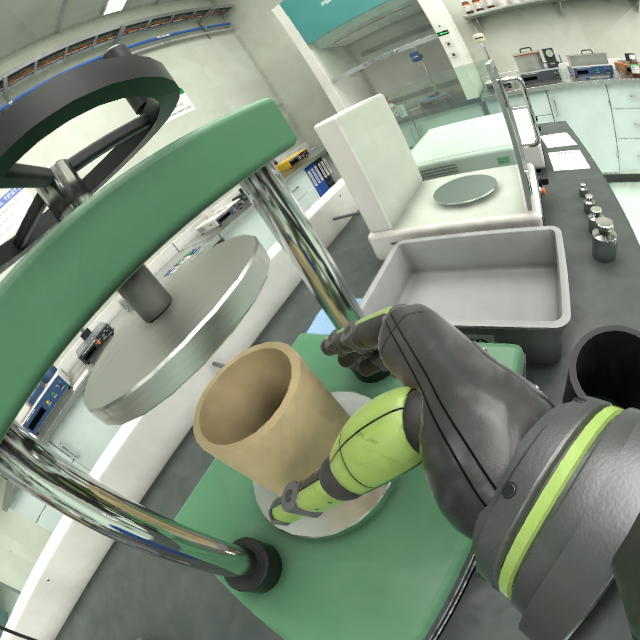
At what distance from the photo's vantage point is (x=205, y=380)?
0.56 metres

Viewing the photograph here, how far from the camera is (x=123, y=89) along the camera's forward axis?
0.232ft

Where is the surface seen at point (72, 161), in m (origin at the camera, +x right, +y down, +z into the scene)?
(-0.121, -0.078, 0.103)

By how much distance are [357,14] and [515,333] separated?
261.6 cm

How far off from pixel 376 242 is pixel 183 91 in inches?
122.20

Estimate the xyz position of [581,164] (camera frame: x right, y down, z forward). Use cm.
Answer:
(64.1, -38.1, 49.9)

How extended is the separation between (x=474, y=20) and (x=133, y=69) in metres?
3.29

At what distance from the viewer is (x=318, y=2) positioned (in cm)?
151.4

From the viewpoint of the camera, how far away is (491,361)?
91mm

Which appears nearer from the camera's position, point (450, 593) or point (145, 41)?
point (450, 593)

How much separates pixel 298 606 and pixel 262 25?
14.123 ft

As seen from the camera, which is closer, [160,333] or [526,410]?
[526,410]

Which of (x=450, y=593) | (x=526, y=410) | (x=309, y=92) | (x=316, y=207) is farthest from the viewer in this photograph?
(x=309, y=92)

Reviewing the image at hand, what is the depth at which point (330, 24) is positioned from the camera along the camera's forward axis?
5.423 feet

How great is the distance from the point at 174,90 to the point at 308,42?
2.81 m

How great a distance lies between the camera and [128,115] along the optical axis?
194.4 centimetres

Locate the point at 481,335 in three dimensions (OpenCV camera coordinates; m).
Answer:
(0.177, 0.017, 0.308)

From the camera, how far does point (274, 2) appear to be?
2107mm

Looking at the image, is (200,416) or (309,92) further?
(309,92)

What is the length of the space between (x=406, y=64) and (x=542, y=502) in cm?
336.9

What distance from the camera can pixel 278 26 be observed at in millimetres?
2358

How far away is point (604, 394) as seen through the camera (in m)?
0.21

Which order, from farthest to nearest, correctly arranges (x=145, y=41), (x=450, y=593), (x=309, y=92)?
(x=309, y=92), (x=145, y=41), (x=450, y=593)
